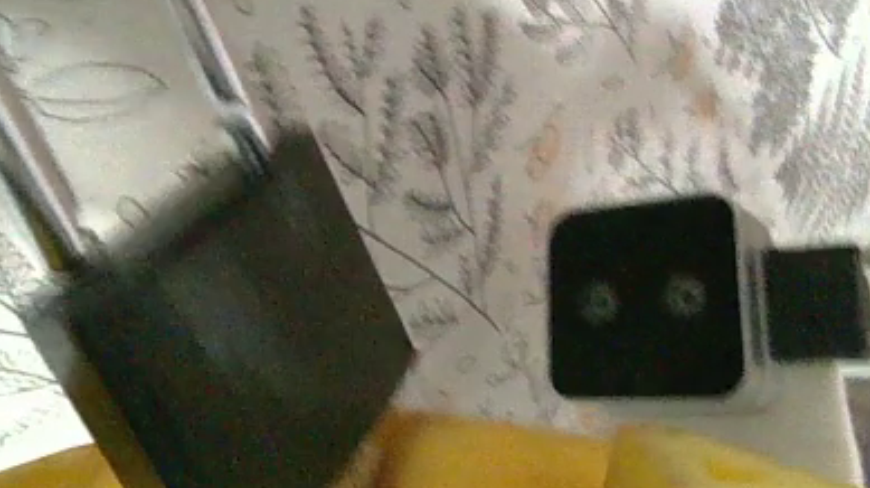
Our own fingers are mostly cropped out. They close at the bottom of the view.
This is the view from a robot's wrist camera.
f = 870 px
Fingertips: closer than 12 millimetres to the padlock at (227, 345)?

No

Gripper needs to go left or right to reach the fern-print cloth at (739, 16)? Reply in plain English.

I'm going with right.

What's the distance to the fern-print cloth from the camera position, in millimeters? A rough figure will do. Reply in plain English.

I'd estimate 275 millimetres.

